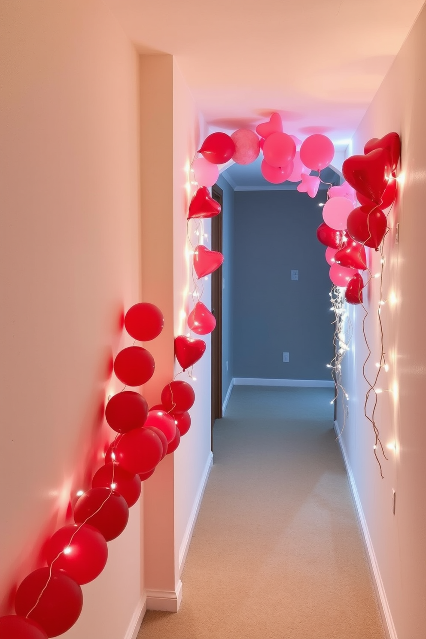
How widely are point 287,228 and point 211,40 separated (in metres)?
4.34

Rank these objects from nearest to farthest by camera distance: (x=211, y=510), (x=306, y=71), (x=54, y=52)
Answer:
1. (x=54, y=52)
2. (x=306, y=71)
3. (x=211, y=510)

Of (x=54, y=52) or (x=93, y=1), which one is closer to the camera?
(x=54, y=52)

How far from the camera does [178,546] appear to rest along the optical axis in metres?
2.64

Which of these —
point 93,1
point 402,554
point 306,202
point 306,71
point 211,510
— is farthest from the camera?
point 306,202

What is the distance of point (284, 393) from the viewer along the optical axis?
621 centimetres

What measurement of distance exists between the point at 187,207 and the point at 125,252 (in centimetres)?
72

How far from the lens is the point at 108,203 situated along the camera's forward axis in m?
1.87

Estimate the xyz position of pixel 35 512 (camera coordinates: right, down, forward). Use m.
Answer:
(-0.43, 0.47, 1.34)

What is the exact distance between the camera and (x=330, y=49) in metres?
2.17

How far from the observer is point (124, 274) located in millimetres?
2084

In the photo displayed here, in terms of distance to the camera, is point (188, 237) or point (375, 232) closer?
point (375, 232)

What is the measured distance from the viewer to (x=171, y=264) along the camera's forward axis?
234 cm

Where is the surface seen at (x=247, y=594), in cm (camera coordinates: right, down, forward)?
(16, 128, 259)

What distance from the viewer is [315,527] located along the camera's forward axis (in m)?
3.23

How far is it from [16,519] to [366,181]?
1.62 meters

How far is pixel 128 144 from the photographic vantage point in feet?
6.93

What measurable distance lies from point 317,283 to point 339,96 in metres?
3.73

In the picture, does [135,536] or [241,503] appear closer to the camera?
[135,536]

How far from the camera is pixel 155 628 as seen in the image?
7.68ft

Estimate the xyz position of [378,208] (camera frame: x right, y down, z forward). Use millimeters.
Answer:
(651, -437, 2182)

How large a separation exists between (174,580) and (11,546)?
1.44 m

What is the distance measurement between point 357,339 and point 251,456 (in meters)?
1.39
